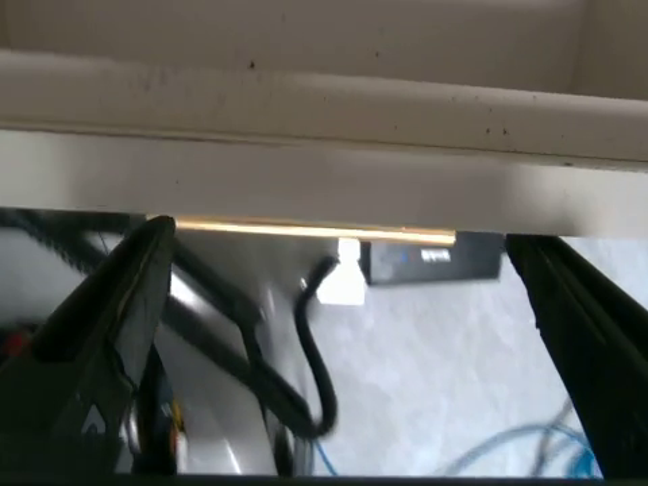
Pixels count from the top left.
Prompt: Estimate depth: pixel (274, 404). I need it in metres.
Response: 0.498 metres

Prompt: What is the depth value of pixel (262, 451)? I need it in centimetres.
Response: 52.5 centimetres

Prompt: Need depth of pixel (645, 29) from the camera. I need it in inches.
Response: 8.8 inches

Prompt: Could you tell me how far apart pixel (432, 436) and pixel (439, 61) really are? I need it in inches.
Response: 30.8 inches

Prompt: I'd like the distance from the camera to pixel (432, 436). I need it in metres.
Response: 0.863 metres

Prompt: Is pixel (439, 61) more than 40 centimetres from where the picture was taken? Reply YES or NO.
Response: NO

